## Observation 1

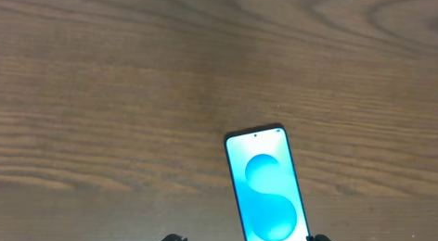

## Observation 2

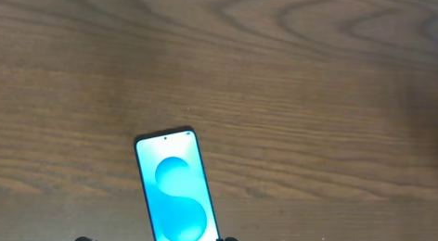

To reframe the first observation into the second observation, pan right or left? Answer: right
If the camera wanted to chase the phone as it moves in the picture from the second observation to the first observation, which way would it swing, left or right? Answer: right
